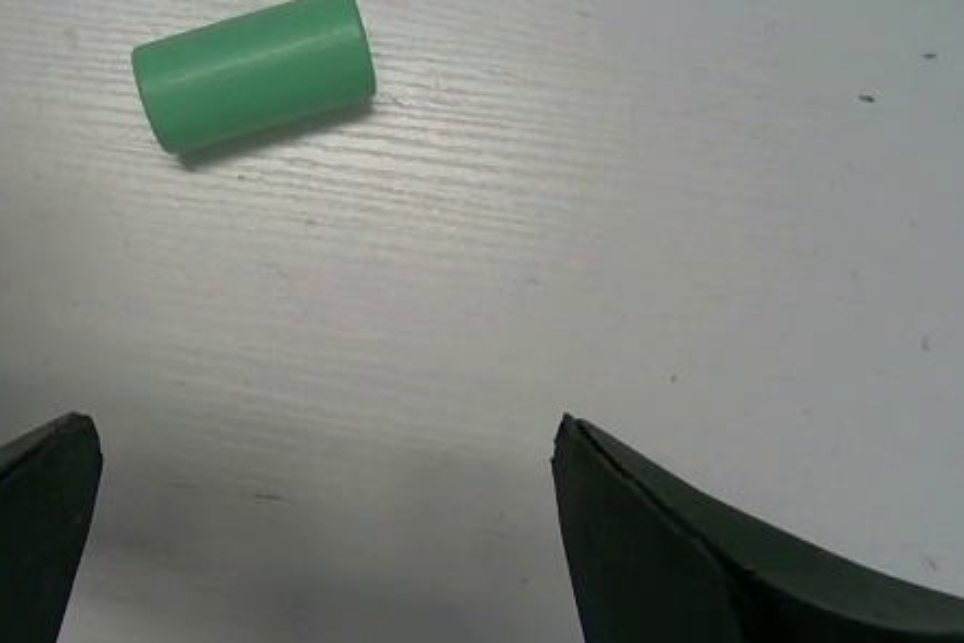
The span of the green cylinder @ column 284, row 64 along its longest direction is two inches.
The green cylinder @ column 284, row 64 is roughly one inch across.
The range from the camera to the green cylinder @ column 284, row 64 is nine inches.
